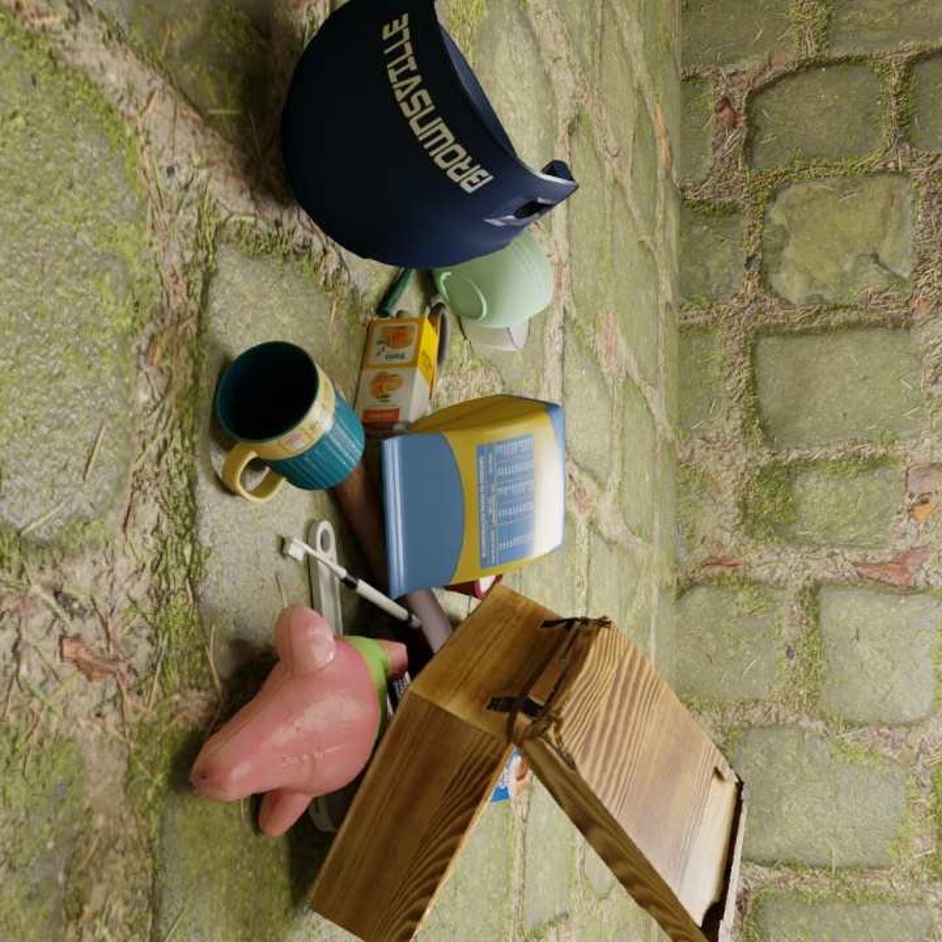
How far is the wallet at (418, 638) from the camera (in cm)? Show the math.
Edges: (398, 598), (428, 665)
Physical size ≈ 7.1 cm
Apparent size = √((428 − 398)² + (665 − 598)²) = 73 px
Focal length ≈ 1200 px
Distance = focal length × physical size ÷ apparent size = 1200 × 7.1 ÷ 73 = 116.7 cm
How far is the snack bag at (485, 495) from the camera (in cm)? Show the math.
Edges: (473, 398), (473, 581)
Physical size ≈ 17.4 cm
Apparent size = 581 − 398 = 183 px
Distance = focal length × physical size ÷ apparent size = 1200 × 17.4 ÷ 183 = 114.1 cm
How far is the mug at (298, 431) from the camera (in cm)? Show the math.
Edges: (265, 341), (265, 501)
Physical size ≈ 12.3 cm
Apparent size = 501 − 341 = 160 px
Distance = focal length × physical size ÷ apparent size = 1200 × 12.3 ÷ 160 = 92.2 cm
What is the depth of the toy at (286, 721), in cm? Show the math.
Edges: (384, 639), (268, 836)
Physical size ≈ 17.5 cm
Apparent size = √((384 − 268)² + (836 − 639)²) = 229 px
Distance = focal length × physical size ÷ apparent size = 1200 × 17.5 ÷ 229 = 91.7 cm
